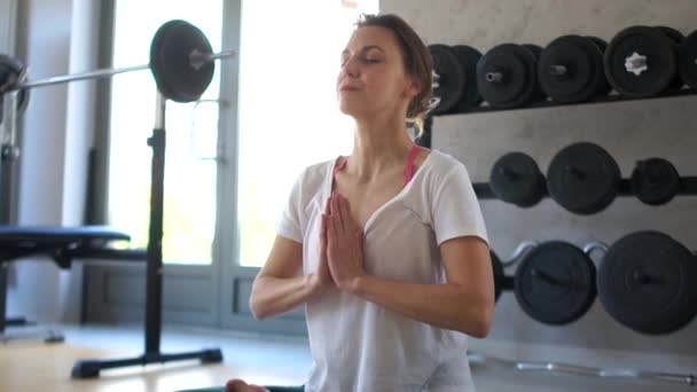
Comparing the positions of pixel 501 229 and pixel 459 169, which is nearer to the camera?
pixel 459 169

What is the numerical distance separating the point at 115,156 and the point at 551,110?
303cm

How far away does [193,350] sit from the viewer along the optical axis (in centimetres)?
347

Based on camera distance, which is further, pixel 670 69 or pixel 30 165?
pixel 30 165

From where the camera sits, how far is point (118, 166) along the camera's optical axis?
5117mm

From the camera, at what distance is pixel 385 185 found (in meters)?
1.21

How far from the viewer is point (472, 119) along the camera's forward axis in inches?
142

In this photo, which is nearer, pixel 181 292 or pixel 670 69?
pixel 670 69

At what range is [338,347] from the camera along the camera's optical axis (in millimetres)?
1138

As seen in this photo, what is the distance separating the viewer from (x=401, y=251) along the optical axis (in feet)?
3.74

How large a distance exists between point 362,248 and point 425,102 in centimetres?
35

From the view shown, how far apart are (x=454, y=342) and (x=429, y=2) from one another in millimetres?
2863

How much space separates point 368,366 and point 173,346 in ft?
9.73

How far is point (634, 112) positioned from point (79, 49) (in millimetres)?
3592

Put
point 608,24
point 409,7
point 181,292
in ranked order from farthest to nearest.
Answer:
1. point 181,292
2. point 409,7
3. point 608,24

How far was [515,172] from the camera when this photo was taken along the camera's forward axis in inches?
119

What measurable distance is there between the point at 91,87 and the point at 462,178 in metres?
4.47

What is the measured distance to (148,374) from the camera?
301 centimetres

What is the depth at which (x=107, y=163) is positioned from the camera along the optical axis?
5113 mm

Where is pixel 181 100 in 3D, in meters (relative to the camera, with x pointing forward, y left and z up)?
(3.17, 0.70, 0.40)

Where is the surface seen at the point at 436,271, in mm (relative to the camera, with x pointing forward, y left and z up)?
(1170, -135, -116)

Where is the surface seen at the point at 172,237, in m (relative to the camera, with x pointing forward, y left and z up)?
(4.76, 1.10, -0.26)

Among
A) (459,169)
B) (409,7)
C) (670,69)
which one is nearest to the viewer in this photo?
(459,169)
